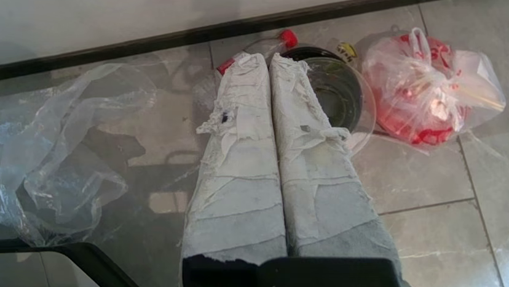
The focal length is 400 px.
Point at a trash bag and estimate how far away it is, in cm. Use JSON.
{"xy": [434, 82], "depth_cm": 60.9}
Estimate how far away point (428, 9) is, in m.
0.76
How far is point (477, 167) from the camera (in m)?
0.68
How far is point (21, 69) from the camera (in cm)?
75.6
